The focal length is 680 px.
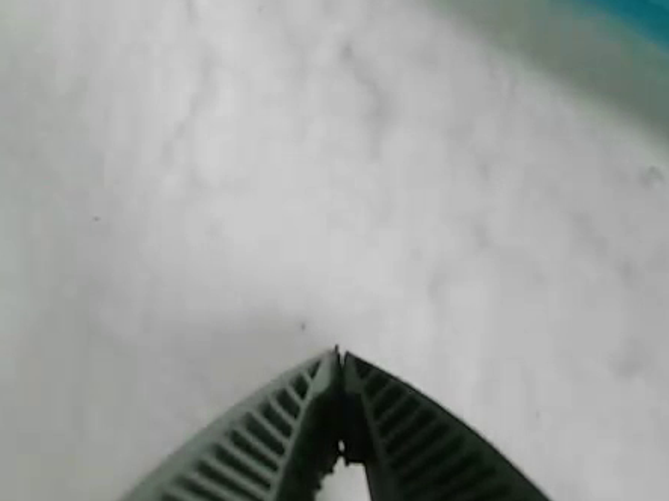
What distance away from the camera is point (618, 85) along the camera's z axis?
16.6 centimetres

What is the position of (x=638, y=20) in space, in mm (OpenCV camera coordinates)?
(75, -57, 165)

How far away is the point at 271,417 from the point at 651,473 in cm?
9.9

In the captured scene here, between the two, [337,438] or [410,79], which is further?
[410,79]

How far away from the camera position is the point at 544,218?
166mm

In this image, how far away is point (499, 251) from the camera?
16.6cm

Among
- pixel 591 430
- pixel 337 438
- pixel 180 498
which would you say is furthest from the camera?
pixel 591 430

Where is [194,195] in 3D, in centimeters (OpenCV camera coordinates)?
(-3.6, -1.4, 17.6)

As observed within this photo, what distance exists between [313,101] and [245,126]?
0.061 feet

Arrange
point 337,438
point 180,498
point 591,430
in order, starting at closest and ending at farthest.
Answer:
point 180,498 → point 337,438 → point 591,430

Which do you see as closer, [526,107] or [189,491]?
[189,491]

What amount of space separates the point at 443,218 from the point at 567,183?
0.032 m

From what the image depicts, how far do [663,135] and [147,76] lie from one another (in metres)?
0.132

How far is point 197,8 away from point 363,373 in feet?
0.366

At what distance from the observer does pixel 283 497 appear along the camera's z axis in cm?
9.3

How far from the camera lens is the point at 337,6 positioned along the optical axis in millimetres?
177

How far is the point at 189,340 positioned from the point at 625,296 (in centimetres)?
10.7

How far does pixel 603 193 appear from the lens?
16.4 cm

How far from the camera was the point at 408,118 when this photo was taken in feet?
0.564

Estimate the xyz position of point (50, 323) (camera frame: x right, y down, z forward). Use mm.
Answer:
(-71, 18, 176)

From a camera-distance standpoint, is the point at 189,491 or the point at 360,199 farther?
the point at 360,199

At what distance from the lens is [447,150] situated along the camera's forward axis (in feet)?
0.558

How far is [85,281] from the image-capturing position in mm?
176
